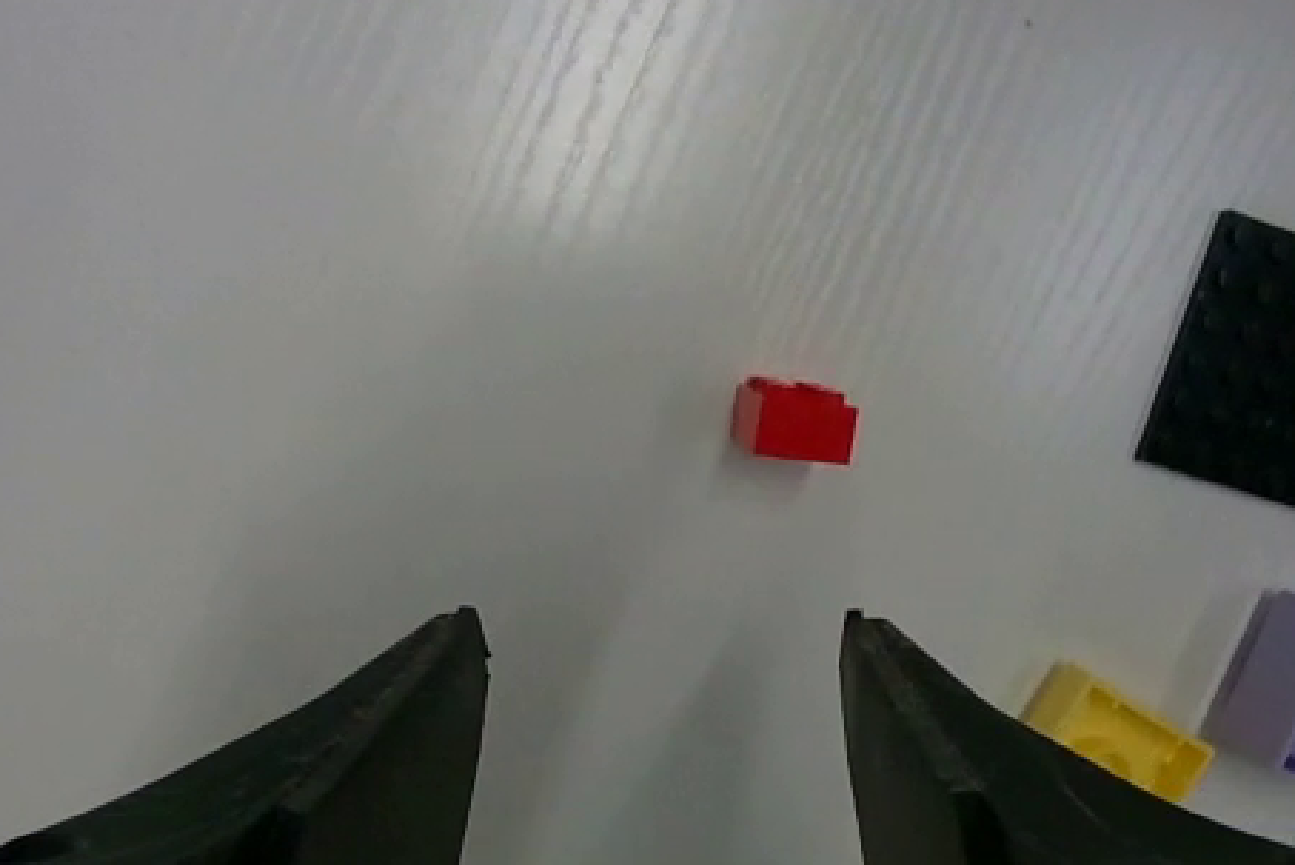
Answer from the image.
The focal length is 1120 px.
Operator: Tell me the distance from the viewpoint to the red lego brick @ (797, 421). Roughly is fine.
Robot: 18 centimeters
